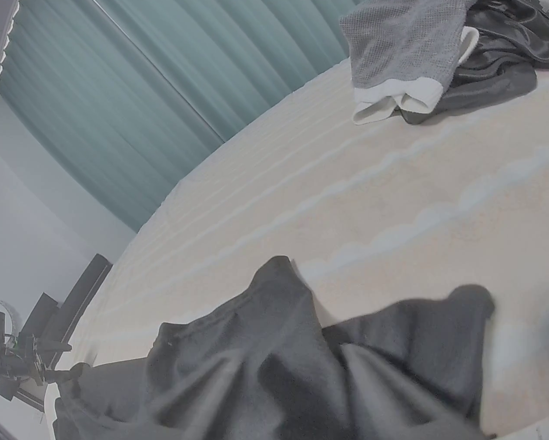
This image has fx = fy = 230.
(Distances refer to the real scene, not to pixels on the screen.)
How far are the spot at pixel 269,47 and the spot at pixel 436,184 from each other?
around 1472 mm
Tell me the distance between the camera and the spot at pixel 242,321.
around 153 mm
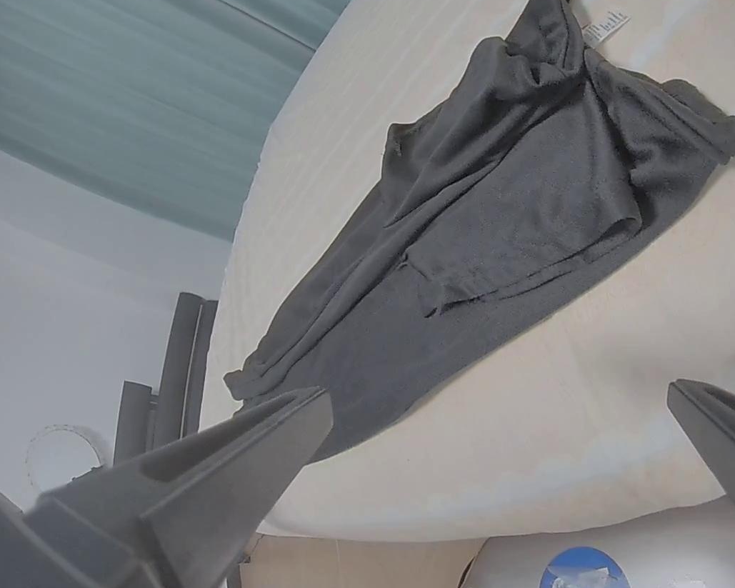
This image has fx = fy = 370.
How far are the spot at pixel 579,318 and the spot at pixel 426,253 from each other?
around 108 mm
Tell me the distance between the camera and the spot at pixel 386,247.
around 274 mm
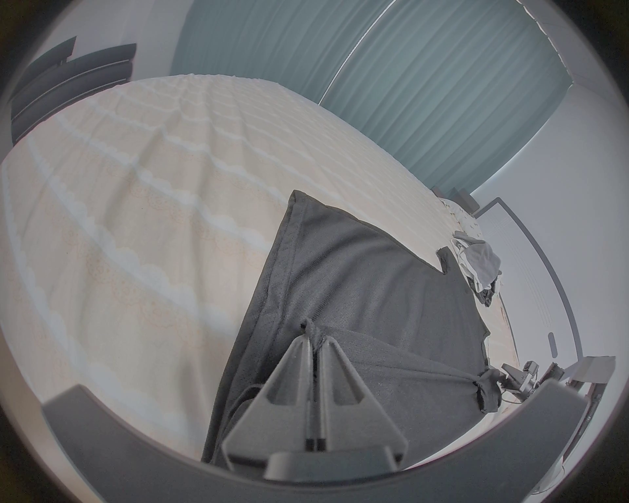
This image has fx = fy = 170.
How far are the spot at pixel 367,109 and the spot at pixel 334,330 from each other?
around 1607 mm
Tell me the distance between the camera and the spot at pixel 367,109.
around 1093 mm
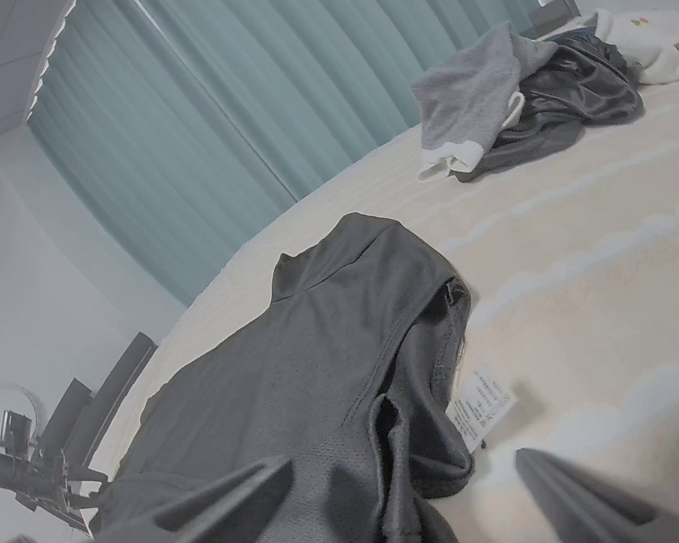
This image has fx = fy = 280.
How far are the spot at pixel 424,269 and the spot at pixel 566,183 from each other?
around 129 mm
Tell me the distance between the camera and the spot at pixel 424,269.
around 180 mm
